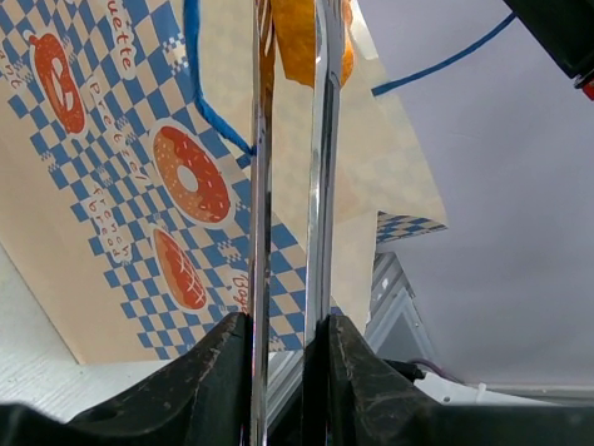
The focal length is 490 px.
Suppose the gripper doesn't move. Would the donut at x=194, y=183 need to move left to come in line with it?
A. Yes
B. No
B
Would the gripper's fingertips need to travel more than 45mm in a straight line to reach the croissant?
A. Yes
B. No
A
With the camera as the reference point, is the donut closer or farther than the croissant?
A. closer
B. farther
B
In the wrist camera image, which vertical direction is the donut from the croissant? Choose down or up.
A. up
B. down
B
